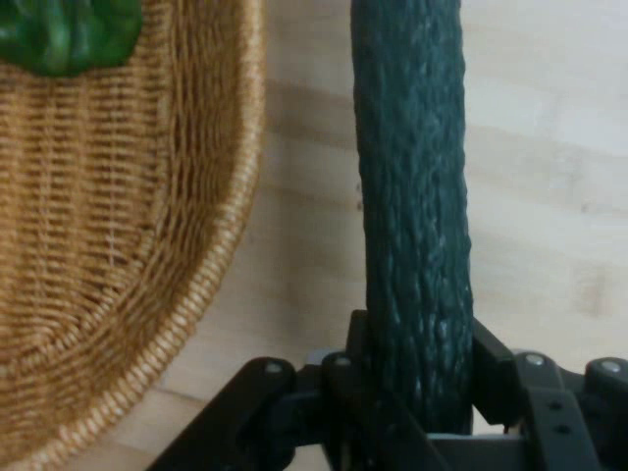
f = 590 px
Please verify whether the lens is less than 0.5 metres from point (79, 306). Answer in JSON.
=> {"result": true}
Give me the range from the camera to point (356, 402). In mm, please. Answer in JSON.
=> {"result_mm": 114}
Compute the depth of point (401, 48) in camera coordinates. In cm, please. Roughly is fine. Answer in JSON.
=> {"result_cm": 14}
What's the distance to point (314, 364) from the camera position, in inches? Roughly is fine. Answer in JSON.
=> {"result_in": 6}
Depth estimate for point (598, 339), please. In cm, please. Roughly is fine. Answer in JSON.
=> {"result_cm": 24}
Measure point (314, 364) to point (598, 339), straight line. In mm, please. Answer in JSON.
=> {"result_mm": 151}
